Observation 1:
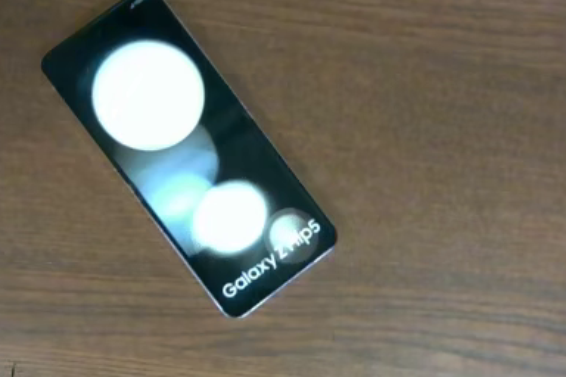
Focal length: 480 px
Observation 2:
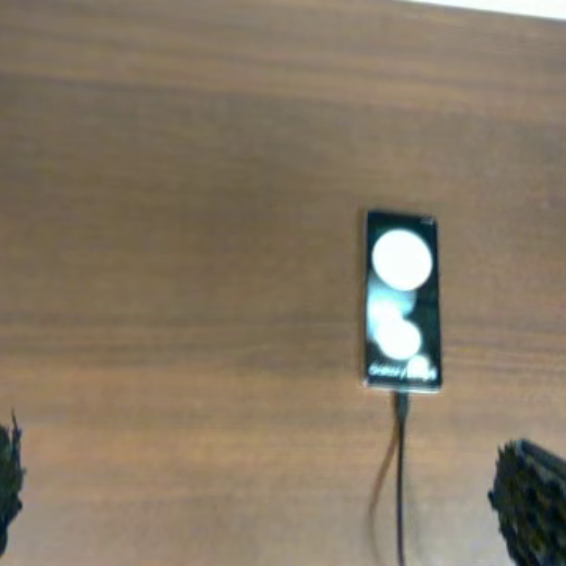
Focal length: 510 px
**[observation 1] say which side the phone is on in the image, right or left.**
left

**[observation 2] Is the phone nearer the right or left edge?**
right

